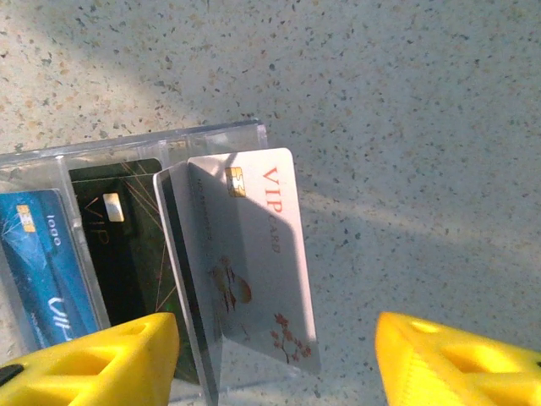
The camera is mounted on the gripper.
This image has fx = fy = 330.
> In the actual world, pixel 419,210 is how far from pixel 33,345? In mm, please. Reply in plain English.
approx 222 millimetres
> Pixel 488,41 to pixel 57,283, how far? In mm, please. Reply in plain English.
Roughly 271 millimetres in a straight line.
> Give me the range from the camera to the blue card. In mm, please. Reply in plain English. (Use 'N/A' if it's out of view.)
Looks like 126 millimetres.
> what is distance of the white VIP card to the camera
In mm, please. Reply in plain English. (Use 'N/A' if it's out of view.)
The white VIP card sits about 124 millimetres away.
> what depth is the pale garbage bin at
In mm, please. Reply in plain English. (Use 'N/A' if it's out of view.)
N/A
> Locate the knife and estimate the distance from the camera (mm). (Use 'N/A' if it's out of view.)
N/A
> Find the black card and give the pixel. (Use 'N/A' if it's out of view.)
127,254
